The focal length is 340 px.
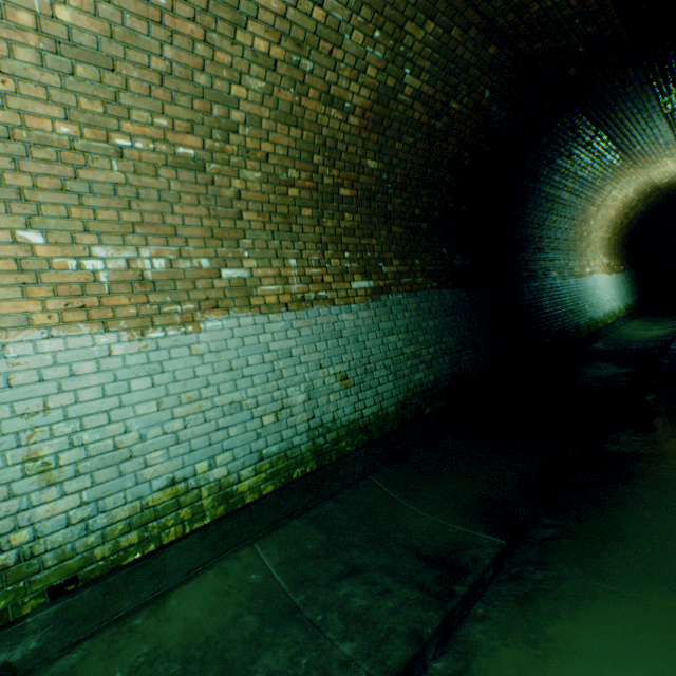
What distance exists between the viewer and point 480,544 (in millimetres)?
2406

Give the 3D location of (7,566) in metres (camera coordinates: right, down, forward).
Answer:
(-1.88, 1.30, 1.92)

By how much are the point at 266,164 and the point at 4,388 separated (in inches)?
108

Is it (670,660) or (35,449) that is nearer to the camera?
(670,660)

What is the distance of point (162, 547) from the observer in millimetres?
2344

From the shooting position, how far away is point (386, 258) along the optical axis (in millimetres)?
4547

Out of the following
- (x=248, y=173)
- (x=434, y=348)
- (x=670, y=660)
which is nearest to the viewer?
(x=670, y=660)

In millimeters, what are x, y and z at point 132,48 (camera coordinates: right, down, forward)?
(-1461, -2062, 2404)

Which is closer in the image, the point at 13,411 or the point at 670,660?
the point at 670,660

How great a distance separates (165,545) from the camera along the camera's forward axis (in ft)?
7.77

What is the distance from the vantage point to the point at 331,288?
152 inches

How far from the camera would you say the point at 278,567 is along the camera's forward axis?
2406 millimetres

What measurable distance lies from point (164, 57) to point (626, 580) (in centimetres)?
462

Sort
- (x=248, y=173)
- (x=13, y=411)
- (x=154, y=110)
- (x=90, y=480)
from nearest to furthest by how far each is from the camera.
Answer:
(x=13, y=411) < (x=90, y=480) < (x=154, y=110) < (x=248, y=173)

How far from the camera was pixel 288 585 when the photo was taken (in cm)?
228

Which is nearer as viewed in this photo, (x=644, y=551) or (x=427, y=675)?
(x=427, y=675)

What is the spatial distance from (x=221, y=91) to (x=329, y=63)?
3.73 feet

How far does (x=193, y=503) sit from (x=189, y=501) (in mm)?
37

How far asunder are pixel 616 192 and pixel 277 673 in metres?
14.0

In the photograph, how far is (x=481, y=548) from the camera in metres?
2.36

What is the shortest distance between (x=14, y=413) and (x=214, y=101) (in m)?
2.75

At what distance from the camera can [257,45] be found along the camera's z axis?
112 inches

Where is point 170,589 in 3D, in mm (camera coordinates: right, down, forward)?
(-1100, 1655, 2221)
